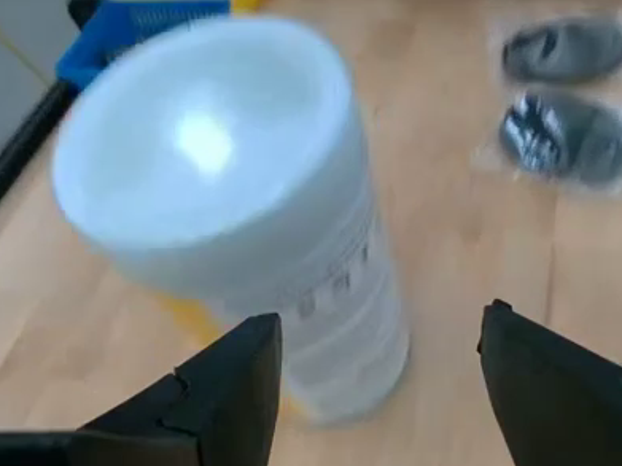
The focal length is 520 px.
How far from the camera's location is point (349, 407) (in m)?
0.286

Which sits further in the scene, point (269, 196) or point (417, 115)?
point (417, 115)

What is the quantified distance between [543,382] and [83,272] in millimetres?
412

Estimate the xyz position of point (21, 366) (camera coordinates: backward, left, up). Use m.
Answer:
(-0.388, 0.215, -0.100)

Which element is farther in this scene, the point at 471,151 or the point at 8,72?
the point at 8,72

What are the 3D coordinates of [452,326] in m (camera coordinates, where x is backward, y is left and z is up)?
(-0.325, -0.090, -0.060)

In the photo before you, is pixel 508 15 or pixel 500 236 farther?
pixel 508 15

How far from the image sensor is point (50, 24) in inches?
93.88

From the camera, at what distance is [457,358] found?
31.3 centimetres

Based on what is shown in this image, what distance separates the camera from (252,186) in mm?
152

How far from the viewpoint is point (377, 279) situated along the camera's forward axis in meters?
0.219

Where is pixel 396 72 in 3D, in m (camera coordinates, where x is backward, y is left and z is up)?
(-0.465, -0.078, 0.146)

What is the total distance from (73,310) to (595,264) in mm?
379

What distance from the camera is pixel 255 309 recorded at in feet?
0.581

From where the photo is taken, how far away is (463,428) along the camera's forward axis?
0.291 m

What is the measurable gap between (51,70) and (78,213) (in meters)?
2.341

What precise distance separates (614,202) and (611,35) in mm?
169

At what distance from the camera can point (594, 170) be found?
1.176 feet

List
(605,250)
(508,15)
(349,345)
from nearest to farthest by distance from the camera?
(349,345), (605,250), (508,15)

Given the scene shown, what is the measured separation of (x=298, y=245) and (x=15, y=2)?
3.064 metres

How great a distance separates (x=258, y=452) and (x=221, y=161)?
9.7 cm

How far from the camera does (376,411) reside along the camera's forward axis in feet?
1.013

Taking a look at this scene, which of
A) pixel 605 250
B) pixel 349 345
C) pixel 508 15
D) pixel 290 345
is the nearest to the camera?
pixel 290 345
